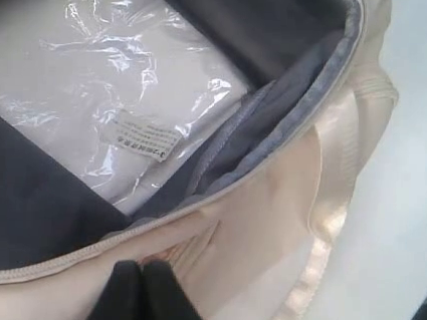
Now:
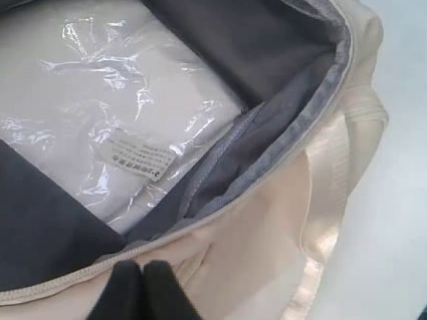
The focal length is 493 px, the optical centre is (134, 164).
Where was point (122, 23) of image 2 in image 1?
[125, 2]
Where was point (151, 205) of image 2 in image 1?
[156, 185]
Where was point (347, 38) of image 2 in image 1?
[357, 11]
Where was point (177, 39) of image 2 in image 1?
[182, 18]
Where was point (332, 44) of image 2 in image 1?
[341, 20]
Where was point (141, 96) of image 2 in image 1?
[145, 77]
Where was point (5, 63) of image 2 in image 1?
[7, 44]
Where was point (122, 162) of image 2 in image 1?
[127, 143]
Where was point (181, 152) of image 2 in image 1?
[186, 133]
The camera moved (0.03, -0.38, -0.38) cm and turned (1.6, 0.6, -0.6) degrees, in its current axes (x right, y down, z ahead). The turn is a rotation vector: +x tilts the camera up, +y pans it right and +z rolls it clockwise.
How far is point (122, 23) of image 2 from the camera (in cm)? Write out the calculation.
Same point in image 1: (125, 2)
Lens distortion: small
Corrected for the turn = (125, 2) rotated by (-1.6, -0.6, 0.6) degrees = (122, 17)
Disparity in y = 17 − 23 = -6 px, too small to triangulate
Estimated depth ≈ 40.0 cm
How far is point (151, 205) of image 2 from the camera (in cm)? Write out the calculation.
Same point in image 1: (156, 185)
Lens distortion: small
Corrected for the turn = (156, 185) rotated by (-1.6, -0.6, 0.6) degrees = (151, 199)
Disparity in y = 199 − 205 = -6 px, too small to triangulate
Estimated depth ≈ 31.7 cm
